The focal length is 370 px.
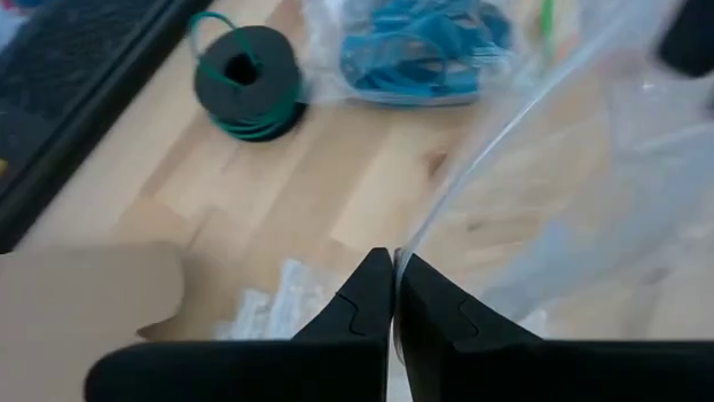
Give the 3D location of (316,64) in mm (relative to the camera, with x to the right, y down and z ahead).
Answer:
(-28, -96, 262)

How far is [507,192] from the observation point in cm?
22.5

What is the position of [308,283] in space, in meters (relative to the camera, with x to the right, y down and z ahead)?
(-0.029, 0.049, 0.221)

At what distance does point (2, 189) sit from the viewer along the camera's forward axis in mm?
244

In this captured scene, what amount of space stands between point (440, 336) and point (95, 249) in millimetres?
225

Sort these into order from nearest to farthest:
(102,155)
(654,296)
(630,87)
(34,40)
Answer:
(654,296)
(630,87)
(102,155)
(34,40)

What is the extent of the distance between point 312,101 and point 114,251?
15.2 cm

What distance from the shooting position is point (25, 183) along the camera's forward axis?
24.4 centimetres

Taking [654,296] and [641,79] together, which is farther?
[641,79]

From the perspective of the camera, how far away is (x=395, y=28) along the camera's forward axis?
0.747ft

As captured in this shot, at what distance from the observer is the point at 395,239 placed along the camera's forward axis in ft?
0.735

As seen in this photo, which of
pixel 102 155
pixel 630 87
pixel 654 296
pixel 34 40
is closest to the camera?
pixel 654 296

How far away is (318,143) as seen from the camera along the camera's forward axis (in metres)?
0.251

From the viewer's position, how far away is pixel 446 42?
0.219m

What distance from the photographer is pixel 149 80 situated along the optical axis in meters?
0.285

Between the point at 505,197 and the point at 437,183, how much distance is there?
0.042 metres

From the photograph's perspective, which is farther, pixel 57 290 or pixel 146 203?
pixel 146 203

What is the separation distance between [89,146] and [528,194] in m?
0.300

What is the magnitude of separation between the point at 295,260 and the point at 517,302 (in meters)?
0.130

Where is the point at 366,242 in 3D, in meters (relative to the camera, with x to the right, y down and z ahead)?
(0.006, 0.025, 0.225)

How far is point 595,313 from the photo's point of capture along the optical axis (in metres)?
0.199

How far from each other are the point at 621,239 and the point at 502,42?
0.450 feet
